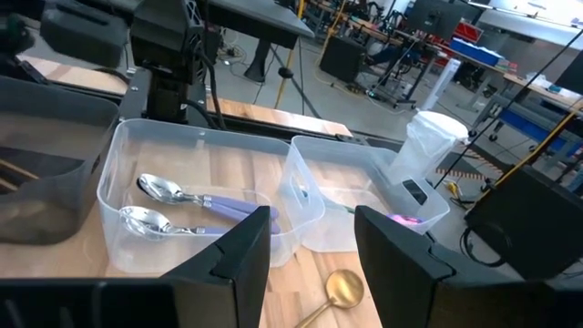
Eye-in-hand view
**the gold spoon at (x=344, y=287) less than 0.3 m from the end effector fingertips
Yes or no?**
yes

